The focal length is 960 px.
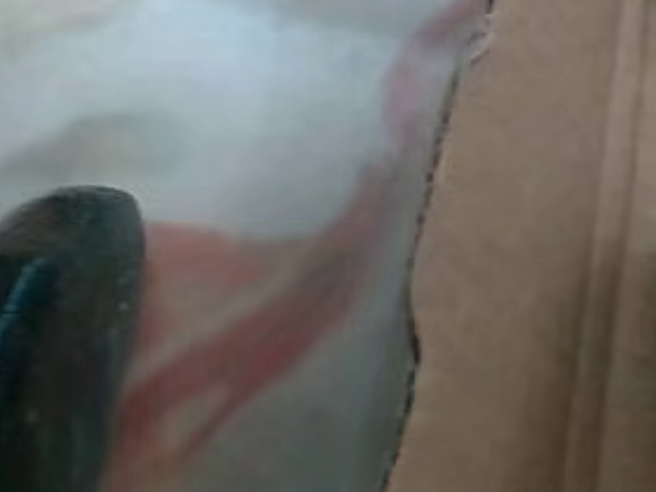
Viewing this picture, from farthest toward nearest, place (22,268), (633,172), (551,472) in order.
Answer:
(633,172), (551,472), (22,268)

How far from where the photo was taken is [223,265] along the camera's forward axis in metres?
0.118

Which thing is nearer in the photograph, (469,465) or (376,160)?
(469,465)

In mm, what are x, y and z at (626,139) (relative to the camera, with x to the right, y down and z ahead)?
(39, -14, 122)

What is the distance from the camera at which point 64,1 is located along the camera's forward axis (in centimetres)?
13.8

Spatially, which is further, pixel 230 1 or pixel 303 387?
pixel 230 1

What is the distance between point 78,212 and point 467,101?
4.2 centimetres

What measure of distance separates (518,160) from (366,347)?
0.028m

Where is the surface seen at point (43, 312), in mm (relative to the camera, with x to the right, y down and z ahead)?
(-21, 5, 71)

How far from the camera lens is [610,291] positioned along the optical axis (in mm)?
111

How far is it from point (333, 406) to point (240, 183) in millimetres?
32

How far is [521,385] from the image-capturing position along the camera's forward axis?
0.098m

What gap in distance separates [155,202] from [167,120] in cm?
1.3

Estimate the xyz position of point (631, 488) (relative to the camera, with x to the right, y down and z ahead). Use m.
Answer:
(0.031, 0.025, 0.099)

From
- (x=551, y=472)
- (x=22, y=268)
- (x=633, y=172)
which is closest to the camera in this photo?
(x=22, y=268)

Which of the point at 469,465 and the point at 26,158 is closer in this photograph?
the point at 469,465

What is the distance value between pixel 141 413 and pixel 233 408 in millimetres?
10

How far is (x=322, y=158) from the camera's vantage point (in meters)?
0.126

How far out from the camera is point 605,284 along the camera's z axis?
11.1 centimetres

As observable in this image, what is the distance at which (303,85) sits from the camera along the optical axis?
131 millimetres

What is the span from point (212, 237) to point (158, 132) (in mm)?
18

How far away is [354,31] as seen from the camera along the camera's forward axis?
136 mm

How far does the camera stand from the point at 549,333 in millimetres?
103
